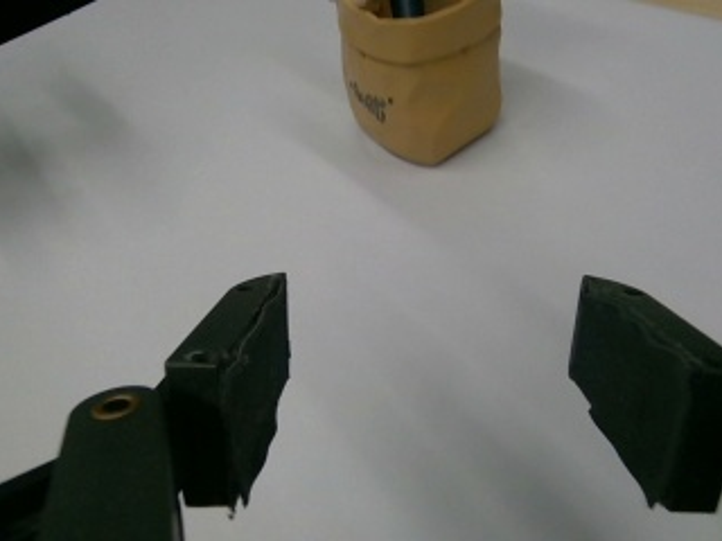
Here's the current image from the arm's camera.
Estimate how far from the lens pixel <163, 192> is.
Maybe 292 mm.
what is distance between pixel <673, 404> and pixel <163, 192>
~283 mm
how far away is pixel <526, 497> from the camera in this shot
Its depth is about 153 mm.
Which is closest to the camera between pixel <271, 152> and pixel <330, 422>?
Going with pixel <330, 422>.
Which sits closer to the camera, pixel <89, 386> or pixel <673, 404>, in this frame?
Pixel <673, 404> is nearer.
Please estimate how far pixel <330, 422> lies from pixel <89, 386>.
Somewhere around 116 mm.
